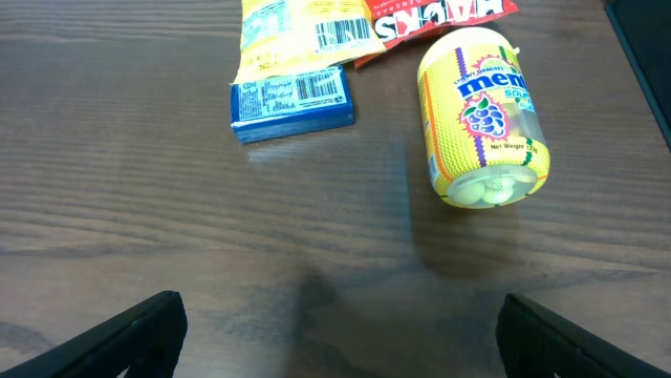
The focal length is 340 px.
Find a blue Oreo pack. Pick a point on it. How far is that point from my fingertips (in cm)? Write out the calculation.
Where the fingertips would meet: pixel (335, 310), depth ≈ 9.5 cm
Blue Oreo pack: pixel (291, 104), depth ≈ 21.4 cm
Forward = object depth − fingertip depth = 21.4 − 9.5 = 11.9 cm
Right of the fingertips ≈ -2.8 cm
Down from the fingertips ≈ -8.7 cm
Distance = √(forward² + right² + down²) = √(11.9² + (-2.8)² + (-8.7)²) = 15.0 cm
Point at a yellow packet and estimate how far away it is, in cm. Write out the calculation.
Location: (304, 35)
Edges: (241, 41), (381, 41)
Span in the image = 381 − 241 = 140 px
Actual span ≈ 10.2 cm
Distance from the camera = focal length × actual span / span in the image = 340 × 10.2 / 140 = 24.8 cm
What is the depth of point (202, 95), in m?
0.256
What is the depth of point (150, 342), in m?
0.080
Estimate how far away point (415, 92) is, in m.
0.241
